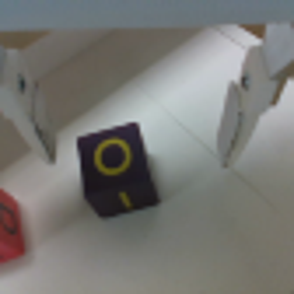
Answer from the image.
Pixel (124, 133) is 3 centimeters above the table.
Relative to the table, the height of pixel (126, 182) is 3 centimeters.
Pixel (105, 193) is 3 centimeters above the table.
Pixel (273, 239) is 0 centimeters above the table.
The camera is 19 centimeters above the table.
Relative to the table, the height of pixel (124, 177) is 3 centimeters.
